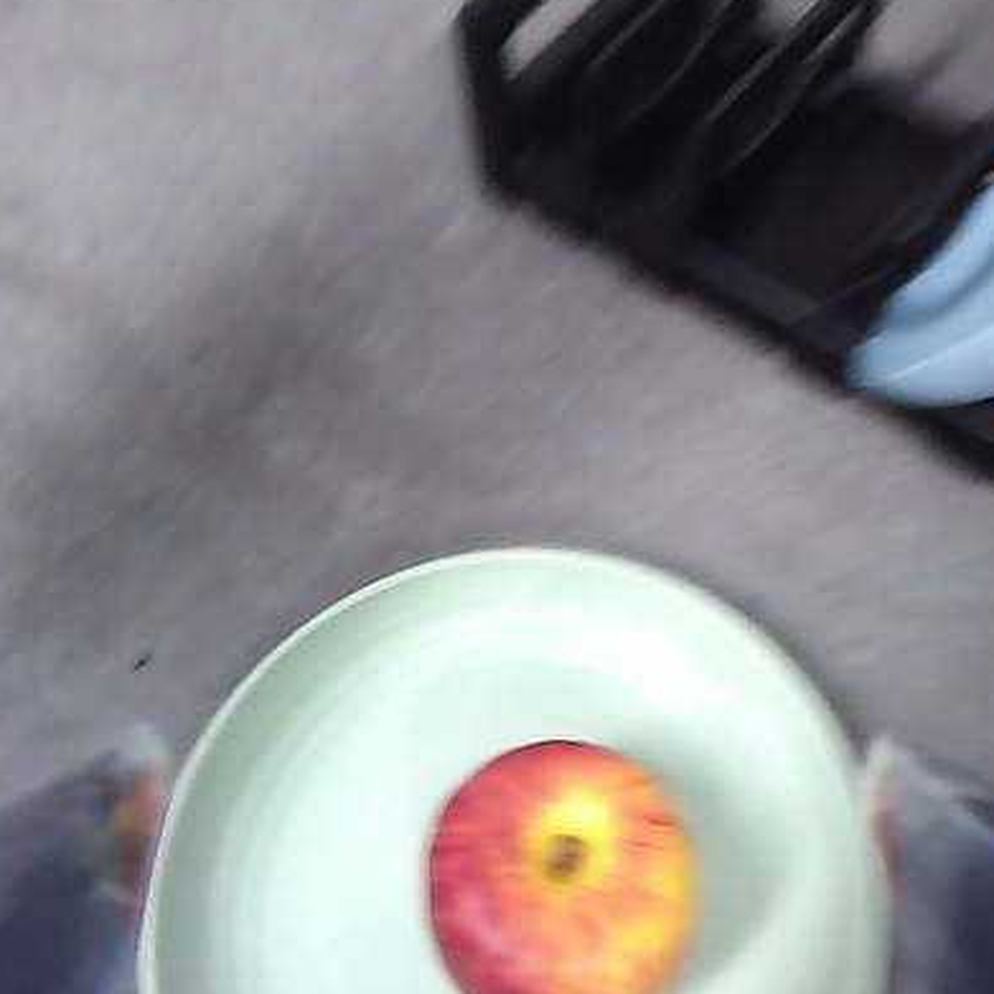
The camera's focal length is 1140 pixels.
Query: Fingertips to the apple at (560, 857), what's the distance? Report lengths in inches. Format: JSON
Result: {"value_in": 6}
